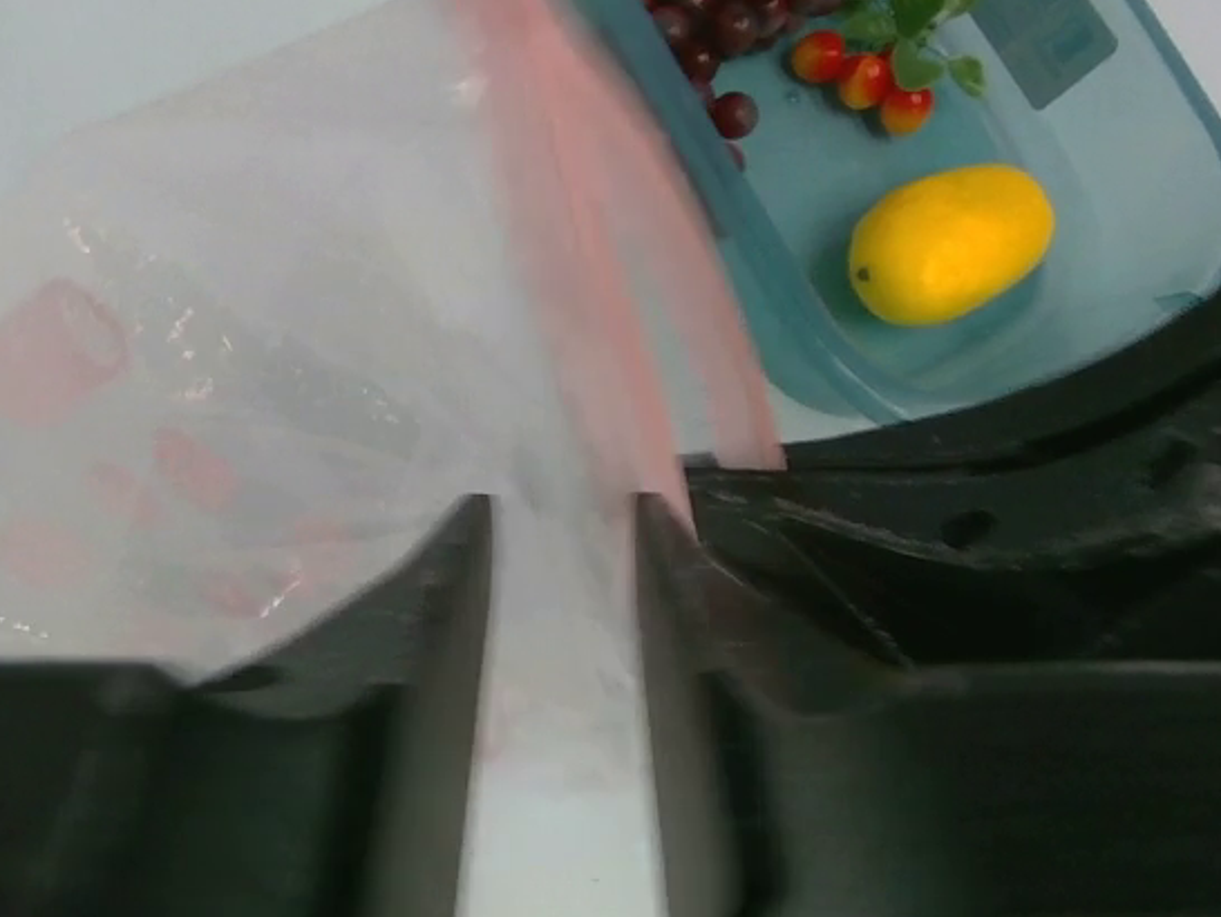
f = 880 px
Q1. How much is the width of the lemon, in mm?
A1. 59

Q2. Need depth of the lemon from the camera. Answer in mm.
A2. 362

